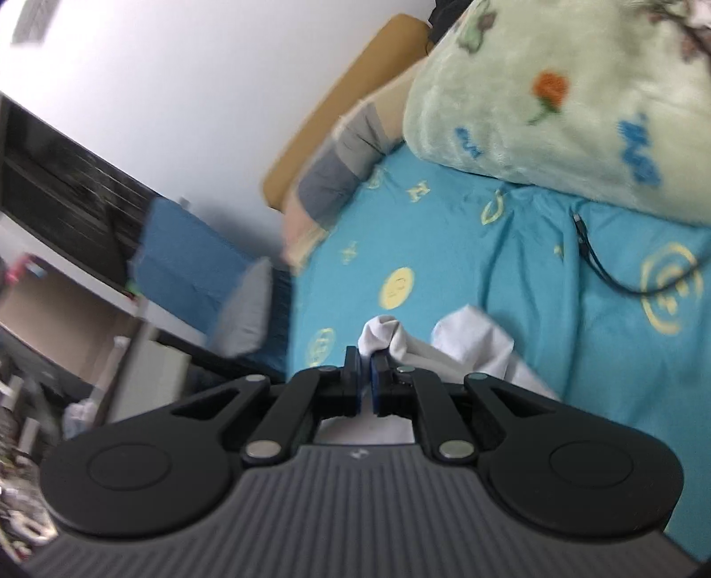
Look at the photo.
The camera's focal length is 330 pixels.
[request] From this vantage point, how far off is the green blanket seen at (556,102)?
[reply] 233 millimeters
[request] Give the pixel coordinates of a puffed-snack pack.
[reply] I can't spot any puffed-snack pack.
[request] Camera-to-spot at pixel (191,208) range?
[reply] 1334 millimeters
